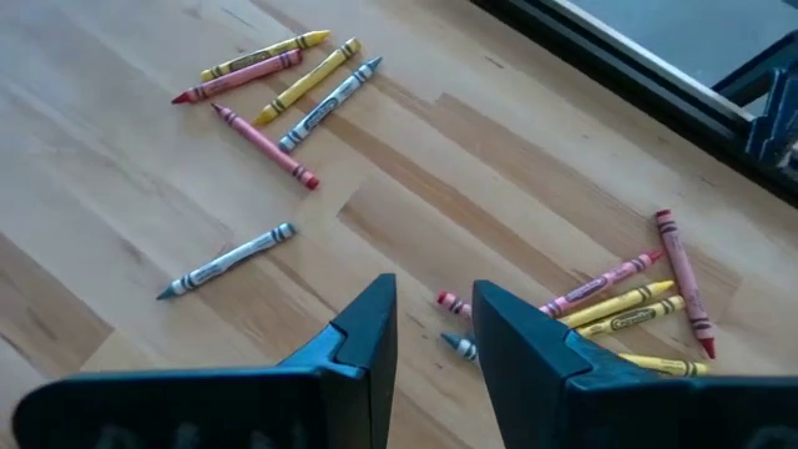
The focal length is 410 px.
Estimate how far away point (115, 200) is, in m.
0.26
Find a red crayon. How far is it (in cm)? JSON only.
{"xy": [237, 122], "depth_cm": 26.5}
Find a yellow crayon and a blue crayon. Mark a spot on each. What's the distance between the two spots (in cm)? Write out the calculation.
Yellow crayon: at (303, 85), depth ≈ 27.2 cm
Blue crayon: at (292, 139), depth ≈ 26.2 cm
Offset in the image plane ≈ 3.9 cm
Depth offset = 27.2 − 26.2 = 1.0 cm
Straight-line distance = √(offset in the image plane² + depth offset²) = √(3.9² + 1.0²) = 4.0 cm
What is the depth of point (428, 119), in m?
0.27
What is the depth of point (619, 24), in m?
1.29
